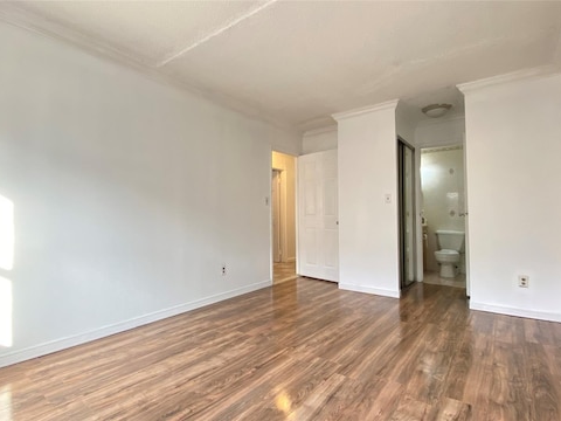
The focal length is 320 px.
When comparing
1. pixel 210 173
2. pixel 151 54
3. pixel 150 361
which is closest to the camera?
pixel 150 361

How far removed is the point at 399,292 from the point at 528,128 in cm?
220

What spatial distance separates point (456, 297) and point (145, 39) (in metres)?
4.37

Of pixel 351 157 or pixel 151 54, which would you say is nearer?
pixel 151 54

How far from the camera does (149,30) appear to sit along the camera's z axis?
7.74ft

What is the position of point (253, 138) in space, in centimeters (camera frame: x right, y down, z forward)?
(-40, -99, 438)

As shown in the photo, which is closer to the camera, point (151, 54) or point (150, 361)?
point (150, 361)

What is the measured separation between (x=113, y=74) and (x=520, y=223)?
4.18m

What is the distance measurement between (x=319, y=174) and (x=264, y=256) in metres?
1.59

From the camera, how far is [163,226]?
10.2ft

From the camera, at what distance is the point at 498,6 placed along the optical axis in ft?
7.63

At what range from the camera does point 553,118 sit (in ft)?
10.9

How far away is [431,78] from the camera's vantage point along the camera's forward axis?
3485mm

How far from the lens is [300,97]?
3884 millimetres

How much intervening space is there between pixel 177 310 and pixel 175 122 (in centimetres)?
198

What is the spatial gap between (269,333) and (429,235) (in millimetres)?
4605

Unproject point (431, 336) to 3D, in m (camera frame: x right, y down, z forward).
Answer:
(1.26, 1.06, 2.82)

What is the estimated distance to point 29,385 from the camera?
5.99ft

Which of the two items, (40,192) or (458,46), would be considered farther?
(458,46)

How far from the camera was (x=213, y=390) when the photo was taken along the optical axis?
1.86 meters

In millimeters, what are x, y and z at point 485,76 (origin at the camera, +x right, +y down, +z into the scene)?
(2076, -1370, 3478)

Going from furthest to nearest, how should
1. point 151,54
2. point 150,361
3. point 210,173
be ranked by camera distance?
point 210,173 → point 151,54 → point 150,361

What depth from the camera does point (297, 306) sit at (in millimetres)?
3603
